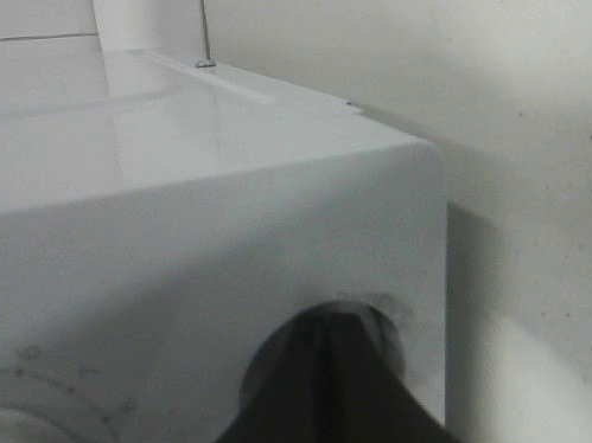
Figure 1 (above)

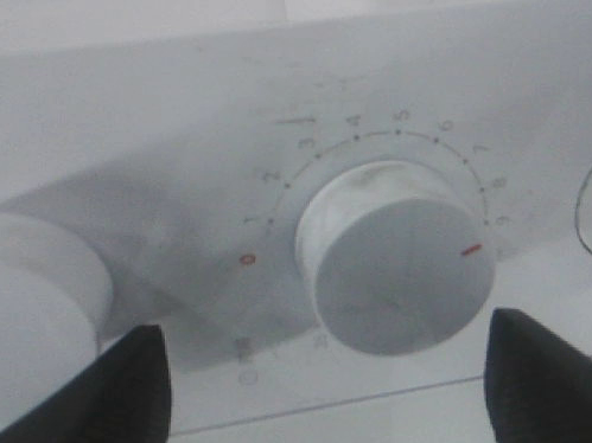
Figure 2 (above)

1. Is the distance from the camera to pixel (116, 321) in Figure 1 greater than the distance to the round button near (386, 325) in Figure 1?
No
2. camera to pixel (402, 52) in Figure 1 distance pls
Approximately 14.9 cm
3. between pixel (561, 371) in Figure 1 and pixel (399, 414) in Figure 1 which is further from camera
Pixel (561, 371) in Figure 1
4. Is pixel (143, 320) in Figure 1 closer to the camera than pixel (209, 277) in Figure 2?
Yes
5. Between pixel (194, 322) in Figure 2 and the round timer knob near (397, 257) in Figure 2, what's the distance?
Approximately 4.8 cm
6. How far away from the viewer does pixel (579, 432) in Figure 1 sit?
Approximately 11.4 cm
